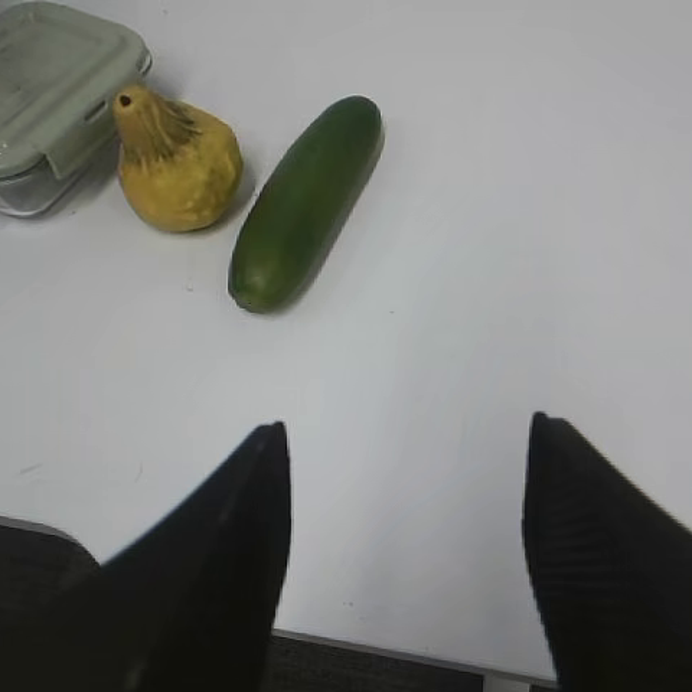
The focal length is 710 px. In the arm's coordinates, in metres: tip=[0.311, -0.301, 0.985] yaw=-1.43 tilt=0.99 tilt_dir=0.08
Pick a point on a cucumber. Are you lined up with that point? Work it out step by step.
Cucumber: at (304, 198)
Going straight down, the gripper lands at: (353, 656)
Gap right in the image ≈ -0.035 m
Gap up in the image ≈ 0.234 m
Image right, in the arm's axes = (cos(yaw), sin(yaw)) = (cos(-1.43), sin(-1.43)) = (0.140, -0.990)
Image up, in the arm's axes = (-sin(yaw), cos(yaw)) = (0.990, 0.140)
Move = gap right · image right + gap up · image up = -0.035 · (0.140, -0.990) + 0.234 · (0.990, 0.140) = (0.227, 0.067) m
Goal = tip + move = (0.311, -0.301) + (0.227, 0.067) = (0.538, -0.234) m
Distance to move = √(0.227² + 0.067²) = 0.237 m
Lined up (within 0.02 m)? 0.237 ≥ 0.02, so no
